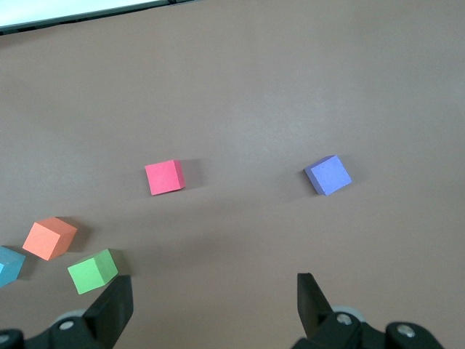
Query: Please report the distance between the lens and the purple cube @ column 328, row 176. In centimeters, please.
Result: about 54.7 centimeters
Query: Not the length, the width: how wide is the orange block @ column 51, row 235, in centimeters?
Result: about 8.2 centimeters
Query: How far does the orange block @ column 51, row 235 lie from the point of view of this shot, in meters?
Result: about 0.559 meters
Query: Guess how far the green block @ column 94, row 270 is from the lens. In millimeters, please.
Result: about 560 millimeters
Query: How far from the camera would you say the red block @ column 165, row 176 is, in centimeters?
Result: about 55.1 centimeters
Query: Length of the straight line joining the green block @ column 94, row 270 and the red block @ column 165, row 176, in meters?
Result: about 0.239 meters
